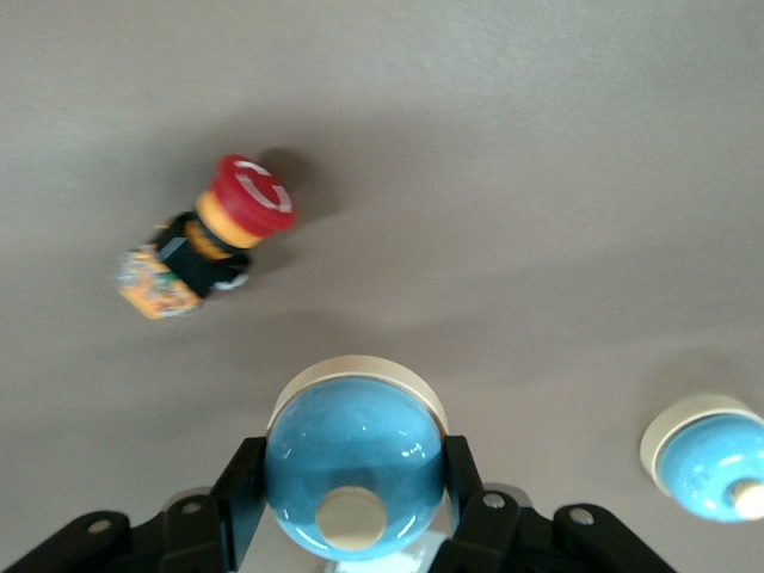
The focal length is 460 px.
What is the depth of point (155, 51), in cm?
19.0
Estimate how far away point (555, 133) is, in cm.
20.0
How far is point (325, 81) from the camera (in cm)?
19.4
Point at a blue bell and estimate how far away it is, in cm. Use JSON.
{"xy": [356, 467], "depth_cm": 13.1}
